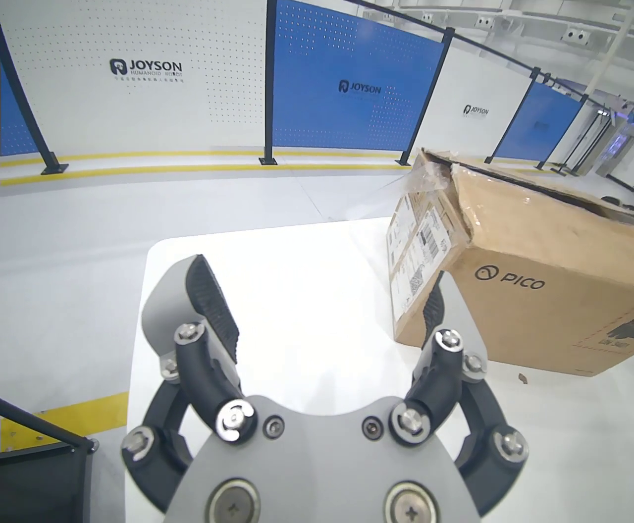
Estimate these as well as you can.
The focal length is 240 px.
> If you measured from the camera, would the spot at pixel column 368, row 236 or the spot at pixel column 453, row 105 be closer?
the spot at pixel column 368, row 236
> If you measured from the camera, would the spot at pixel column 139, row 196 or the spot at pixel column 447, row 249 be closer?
the spot at pixel column 447, row 249
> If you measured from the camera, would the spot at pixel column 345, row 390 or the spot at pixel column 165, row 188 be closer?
the spot at pixel column 345, row 390
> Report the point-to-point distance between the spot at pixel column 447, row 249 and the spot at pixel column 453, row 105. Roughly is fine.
around 113 inches
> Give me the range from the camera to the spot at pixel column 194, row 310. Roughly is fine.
around 4 inches
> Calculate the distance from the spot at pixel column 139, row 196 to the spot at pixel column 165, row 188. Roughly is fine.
around 6 inches
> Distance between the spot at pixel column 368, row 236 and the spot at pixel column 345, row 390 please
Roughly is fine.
around 11 inches
